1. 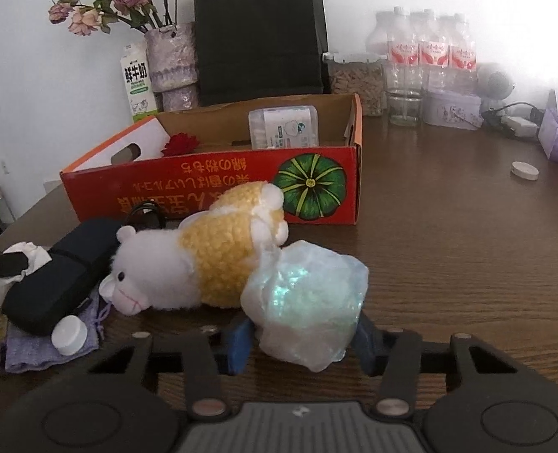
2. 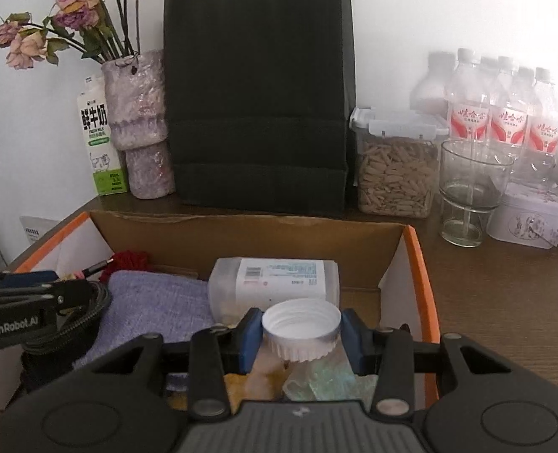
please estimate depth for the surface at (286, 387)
14.0 cm
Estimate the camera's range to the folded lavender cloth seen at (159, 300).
20.0 cm
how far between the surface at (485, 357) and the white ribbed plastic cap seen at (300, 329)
7.2 cm
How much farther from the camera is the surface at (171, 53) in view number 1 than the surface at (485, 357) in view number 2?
49.5 cm
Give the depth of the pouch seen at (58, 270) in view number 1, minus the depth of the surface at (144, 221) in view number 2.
-8.8 cm
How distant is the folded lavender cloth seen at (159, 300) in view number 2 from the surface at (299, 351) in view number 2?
12.4 cm
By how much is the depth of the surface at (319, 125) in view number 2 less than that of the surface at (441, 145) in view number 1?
5.8 cm
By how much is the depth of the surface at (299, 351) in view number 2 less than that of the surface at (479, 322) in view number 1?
4.4 cm
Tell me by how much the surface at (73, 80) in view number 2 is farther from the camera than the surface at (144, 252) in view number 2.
25.8 cm
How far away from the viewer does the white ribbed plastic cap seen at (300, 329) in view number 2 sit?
12.1 cm
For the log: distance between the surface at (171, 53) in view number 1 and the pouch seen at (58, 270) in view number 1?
54.0 cm
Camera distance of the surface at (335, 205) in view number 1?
25.2 cm
